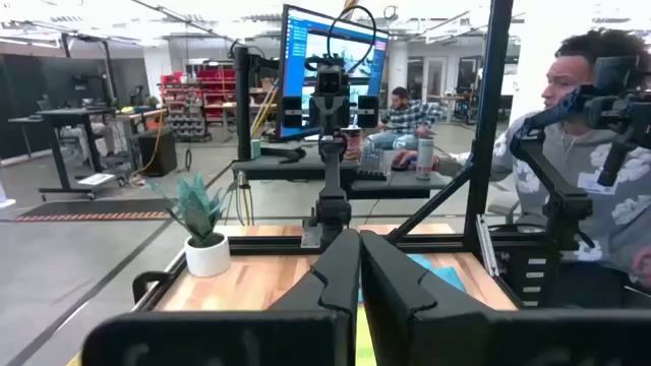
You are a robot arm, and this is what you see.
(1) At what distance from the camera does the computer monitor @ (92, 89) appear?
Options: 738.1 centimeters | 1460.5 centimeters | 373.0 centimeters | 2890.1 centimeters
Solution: 373.0 centimeters
